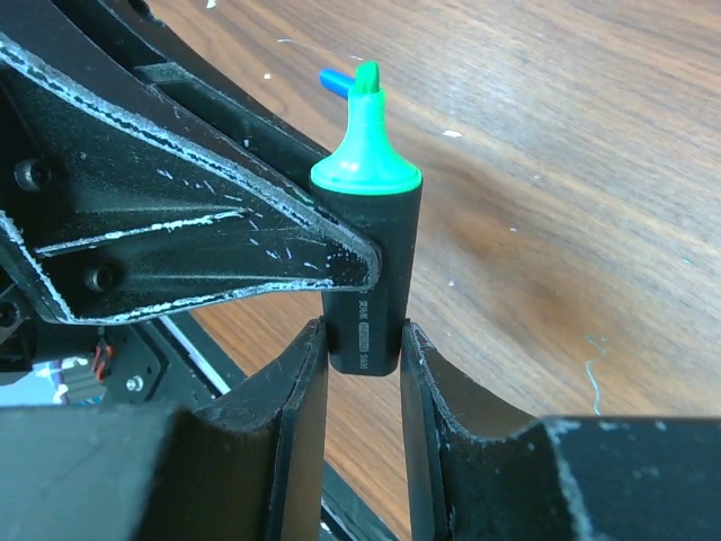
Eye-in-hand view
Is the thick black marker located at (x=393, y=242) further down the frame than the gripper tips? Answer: No
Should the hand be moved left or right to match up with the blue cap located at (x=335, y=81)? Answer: left
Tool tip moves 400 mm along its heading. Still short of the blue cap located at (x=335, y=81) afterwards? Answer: No
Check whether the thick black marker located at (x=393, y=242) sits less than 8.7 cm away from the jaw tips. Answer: Yes
